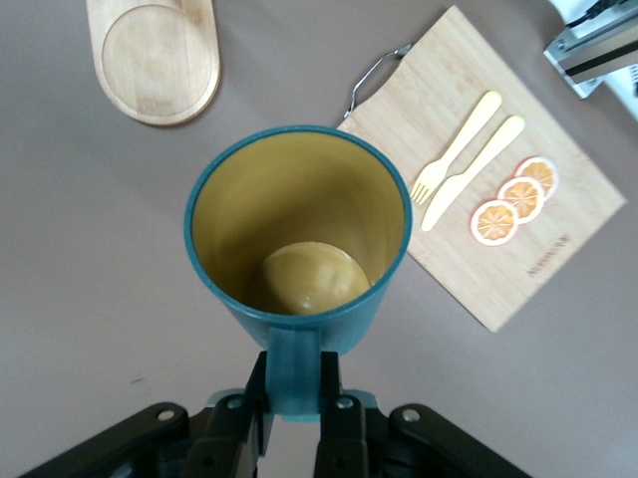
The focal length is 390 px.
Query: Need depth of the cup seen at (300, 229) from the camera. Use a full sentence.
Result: From the viewpoint of this photo, the cup seen at (300, 229) is 215 millimeters away.
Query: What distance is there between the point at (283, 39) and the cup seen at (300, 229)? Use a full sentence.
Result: The 3D distance between the point at (283, 39) and the cup seen at (300, 229) comes to 327 millimeters.
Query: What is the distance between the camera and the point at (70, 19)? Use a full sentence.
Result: The estimated depth of the point at (70, 19) from the camera is 427 millimeters.
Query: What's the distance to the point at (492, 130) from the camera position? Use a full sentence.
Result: In camera coordinates, the point at (492, 130) has a depth of 461 millimeters.
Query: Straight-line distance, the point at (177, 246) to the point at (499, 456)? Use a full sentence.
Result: The point at (177, 246) and the point at (499, 456) sit about 440 millimeters from each other.
